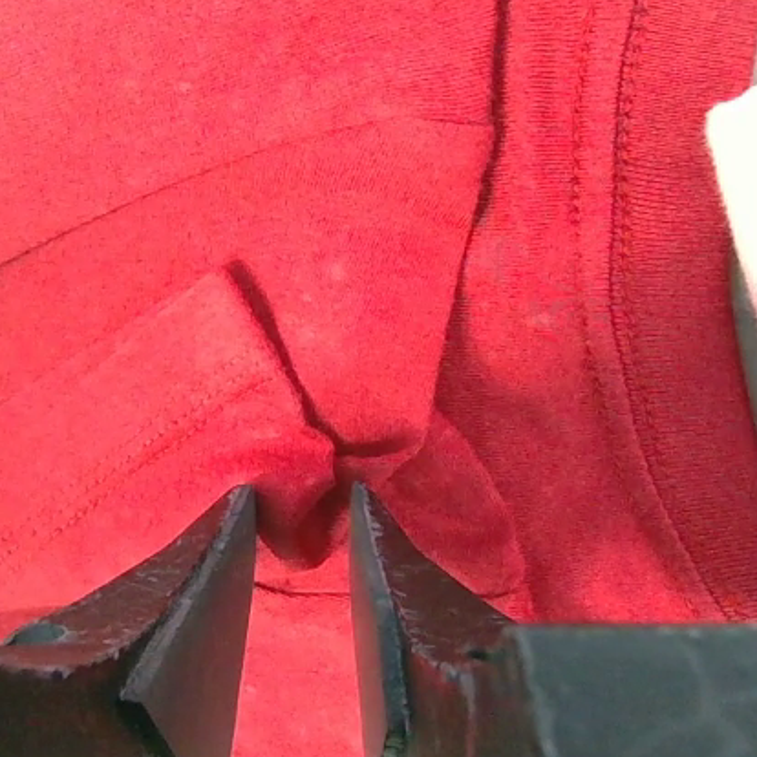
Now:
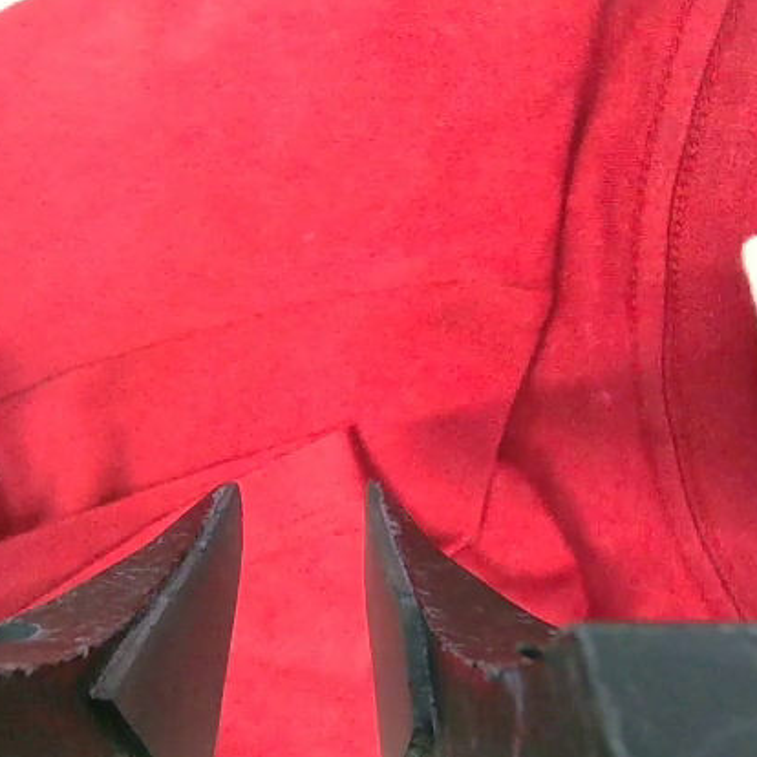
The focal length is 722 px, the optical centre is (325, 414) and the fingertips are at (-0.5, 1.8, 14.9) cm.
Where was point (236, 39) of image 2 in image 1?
out of view
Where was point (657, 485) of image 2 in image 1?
[606, 423]
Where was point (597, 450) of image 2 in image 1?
[537, 379]
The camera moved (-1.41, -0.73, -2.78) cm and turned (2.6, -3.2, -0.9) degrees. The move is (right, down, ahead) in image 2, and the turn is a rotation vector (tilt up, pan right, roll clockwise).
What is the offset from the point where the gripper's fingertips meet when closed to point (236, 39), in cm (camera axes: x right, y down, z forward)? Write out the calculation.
In image 1: out of view, so can't triangulate
Depth ≈ 17.2 cm
Right of the camera = (x - centre x) * depth / focal length = (236 - 325) * 17.2 / 722 = -2.1 cm
Down from the camera = (y - centre y) * depth / focal length = (39 - 414) * 17.2 / 722 = -8.9 cm
Offset = (right, down, depth) - fingertips = (-2.1, -8.9, 17.2) - (-0.5, 1.8, 14.9) = (-1.6, -10.7, 2.3) cm
Between the fingers? no
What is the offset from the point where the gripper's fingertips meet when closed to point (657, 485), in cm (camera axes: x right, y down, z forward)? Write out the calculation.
In image 1: (606, 423)
Lens distortion: small
Corrected for the turn = (606, 423) rotated by (-2.6, 3.2, 0.9) degrees = (654, 461)
Shift in y = 461 - 485 = -24 px
Pixels from centre = 461 - 414 = 47 px
Depth = (focal length * move down - pixels from centre * move ahead) / shift = (722 * (-0.73) - 47 * (-2.78)) / (-24) = (-527.06 - (-130.66)) / (-24) = -396.4 / (-24) = 16.5 cm
Right of the camera = (x - centre x) * depth / focal length = (657 - 325) * 16.5 / 722 = 7.6 cm
Down from the camera = (y - centre y) * depth / focal length = (485 - 414) * 16.5 / 722 = 1.6 cm
Offset = (right, down, depth) - fingertips = (7.6, 1.6, 16.5) - (-0.5, 1.8, 14.9) = (8.1, -0.2, 1.6) cm
Between the fingers? no
